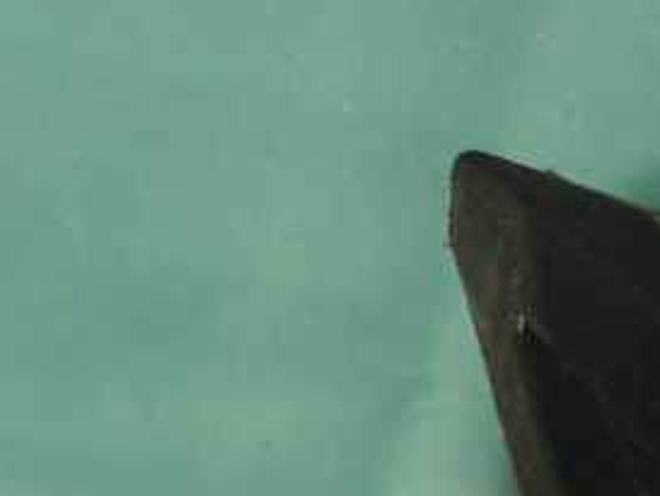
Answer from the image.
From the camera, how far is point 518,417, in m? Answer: around 0.145 meters
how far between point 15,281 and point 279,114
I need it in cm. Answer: around 7.8 centimeters
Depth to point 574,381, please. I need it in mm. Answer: around 134 millimeters
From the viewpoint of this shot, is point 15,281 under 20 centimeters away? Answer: nope
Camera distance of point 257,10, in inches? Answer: around 13.8 inches
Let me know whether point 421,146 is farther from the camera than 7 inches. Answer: yep
